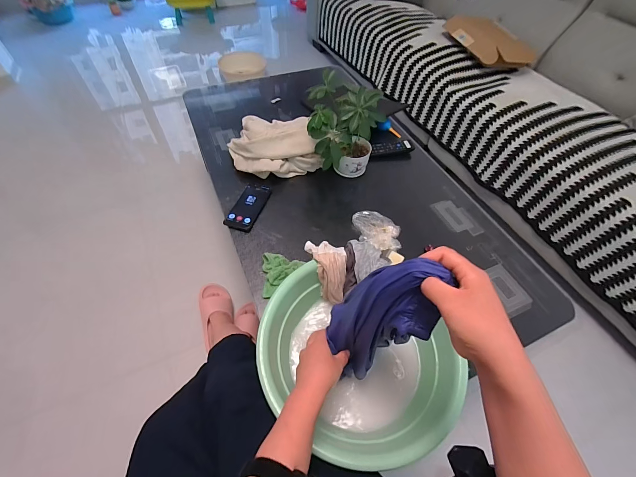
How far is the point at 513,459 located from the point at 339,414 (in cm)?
32.7

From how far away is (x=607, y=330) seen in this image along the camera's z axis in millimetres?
1171

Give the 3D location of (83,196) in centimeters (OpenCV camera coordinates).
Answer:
(-168.5, -30.3, 212.9)

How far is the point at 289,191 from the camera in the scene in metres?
0.908

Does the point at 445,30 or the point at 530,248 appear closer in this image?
the point at 530,248

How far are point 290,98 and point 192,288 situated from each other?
849mm

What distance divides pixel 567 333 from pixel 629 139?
2.701 feet

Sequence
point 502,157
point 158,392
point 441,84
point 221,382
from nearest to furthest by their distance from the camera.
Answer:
point 221,382
point 158,392
point 502,157
point 441,84

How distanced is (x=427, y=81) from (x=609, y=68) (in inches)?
27.34

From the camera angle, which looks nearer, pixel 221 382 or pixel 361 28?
pixel 221 382

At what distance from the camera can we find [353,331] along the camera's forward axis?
0.446 metres

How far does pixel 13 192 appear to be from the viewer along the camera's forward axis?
180.5cm

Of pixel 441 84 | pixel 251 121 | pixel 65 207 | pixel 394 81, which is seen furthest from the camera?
pixel 65 207

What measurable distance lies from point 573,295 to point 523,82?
92.7 cm

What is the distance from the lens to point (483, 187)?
1.324m

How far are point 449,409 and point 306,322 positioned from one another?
293 millimetres

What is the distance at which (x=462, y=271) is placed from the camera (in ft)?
0.958

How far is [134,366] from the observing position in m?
1.091

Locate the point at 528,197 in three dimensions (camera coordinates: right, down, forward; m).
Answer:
(0.832, -0.161, 1.172)

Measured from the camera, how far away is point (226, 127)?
102.9 cm

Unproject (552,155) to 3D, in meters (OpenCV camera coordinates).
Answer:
(0.857, -0.301, 1.082)

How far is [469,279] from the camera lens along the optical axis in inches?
11.13

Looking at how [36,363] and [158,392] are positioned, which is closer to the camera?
[158,392]
